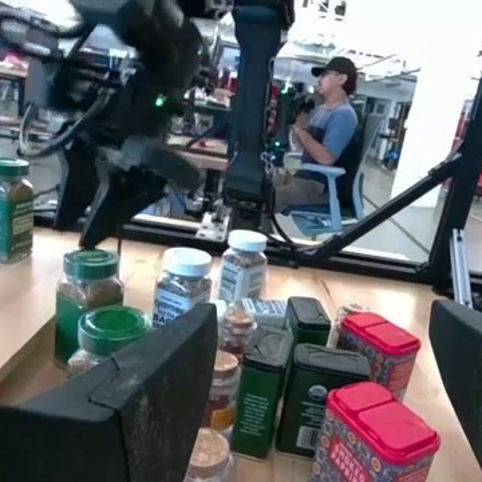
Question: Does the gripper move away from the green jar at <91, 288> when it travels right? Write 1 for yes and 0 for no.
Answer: 1

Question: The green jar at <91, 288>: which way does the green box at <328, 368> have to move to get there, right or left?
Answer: left

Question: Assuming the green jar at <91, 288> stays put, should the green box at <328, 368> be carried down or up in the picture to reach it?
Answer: up

